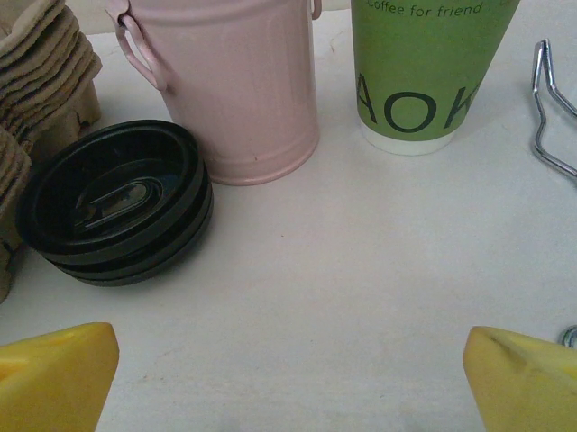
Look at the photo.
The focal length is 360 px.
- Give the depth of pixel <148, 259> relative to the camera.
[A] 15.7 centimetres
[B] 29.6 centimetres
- [A]
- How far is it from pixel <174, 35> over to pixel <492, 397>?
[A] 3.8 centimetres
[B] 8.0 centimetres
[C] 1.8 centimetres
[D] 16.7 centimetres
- [D]
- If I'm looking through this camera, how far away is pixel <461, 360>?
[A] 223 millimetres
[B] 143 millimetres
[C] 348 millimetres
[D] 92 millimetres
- [B]
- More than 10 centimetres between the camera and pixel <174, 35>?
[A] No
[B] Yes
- [B]
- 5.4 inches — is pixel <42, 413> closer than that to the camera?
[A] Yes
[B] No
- [A]
